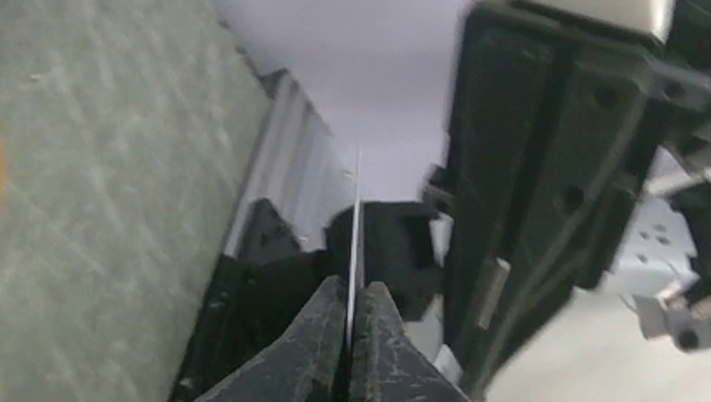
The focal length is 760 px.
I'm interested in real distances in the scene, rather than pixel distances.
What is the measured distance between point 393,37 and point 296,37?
9.7 cm

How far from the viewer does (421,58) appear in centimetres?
75.3

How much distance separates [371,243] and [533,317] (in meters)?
0.249

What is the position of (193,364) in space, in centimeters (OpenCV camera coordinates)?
(-10.3, 10.5, 48.7)

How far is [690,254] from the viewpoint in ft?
1.728

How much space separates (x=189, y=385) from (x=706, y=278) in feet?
1.187

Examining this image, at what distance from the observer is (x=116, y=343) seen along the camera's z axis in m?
0.435

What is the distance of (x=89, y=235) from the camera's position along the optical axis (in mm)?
441

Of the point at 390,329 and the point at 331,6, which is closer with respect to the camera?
the point at 390,329

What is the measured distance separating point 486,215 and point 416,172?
0.614m

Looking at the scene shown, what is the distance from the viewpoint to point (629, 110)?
21.5 cm

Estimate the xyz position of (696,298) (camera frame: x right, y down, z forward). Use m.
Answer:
(0.247, 0.070, 0.535)

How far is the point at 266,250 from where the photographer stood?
0.606m

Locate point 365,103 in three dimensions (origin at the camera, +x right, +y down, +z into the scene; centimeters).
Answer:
(1.2, -10.2, 79.6)

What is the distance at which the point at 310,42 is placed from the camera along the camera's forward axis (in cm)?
75.5

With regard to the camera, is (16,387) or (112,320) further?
(112,320)

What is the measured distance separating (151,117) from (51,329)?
0.187 meters

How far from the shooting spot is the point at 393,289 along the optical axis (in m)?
0.487

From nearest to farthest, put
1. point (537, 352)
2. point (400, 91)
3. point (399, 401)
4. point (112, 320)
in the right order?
point (399, 401) → point (112, 320) → point (400, 91) → point (537, 352)

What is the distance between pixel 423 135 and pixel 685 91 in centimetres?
59.3

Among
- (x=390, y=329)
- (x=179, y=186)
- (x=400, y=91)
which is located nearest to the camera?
(x=390, y=329)

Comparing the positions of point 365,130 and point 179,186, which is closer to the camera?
point 179,186

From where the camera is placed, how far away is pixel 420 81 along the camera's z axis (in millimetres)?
770
